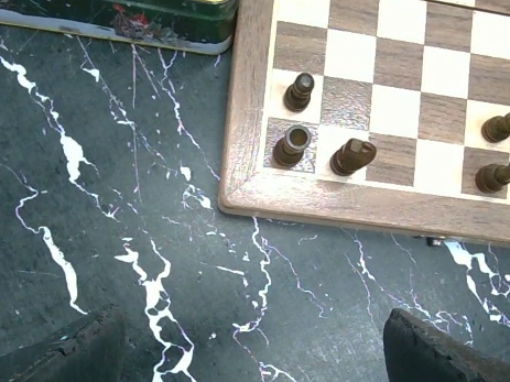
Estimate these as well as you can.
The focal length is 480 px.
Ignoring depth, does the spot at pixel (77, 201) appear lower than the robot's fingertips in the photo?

No

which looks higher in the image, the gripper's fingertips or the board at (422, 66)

The board at (422, 66)

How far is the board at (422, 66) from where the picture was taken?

29.0 cm

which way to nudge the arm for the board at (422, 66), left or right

Right

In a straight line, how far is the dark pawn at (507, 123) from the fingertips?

21.7 cm

